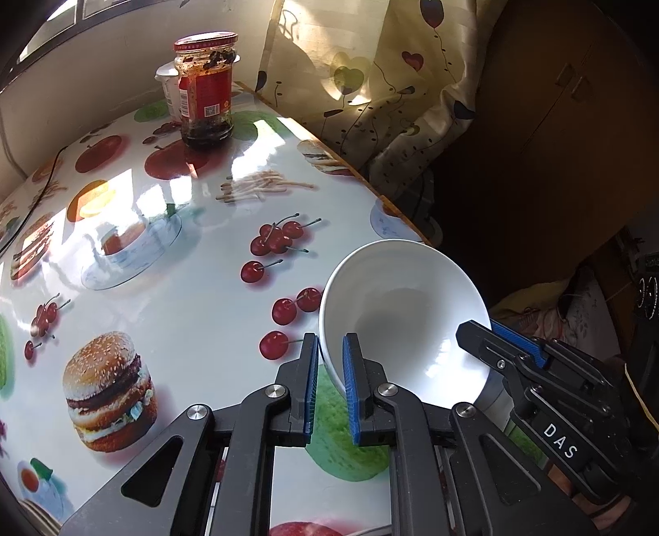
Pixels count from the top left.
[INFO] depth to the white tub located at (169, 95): 223 millimeters
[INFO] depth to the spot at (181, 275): 171 millimeters
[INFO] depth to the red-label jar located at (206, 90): 185 millimeters
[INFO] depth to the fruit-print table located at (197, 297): 166 millimeters
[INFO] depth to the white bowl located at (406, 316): 160 millimeters
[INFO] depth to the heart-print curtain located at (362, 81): 321 millimeters
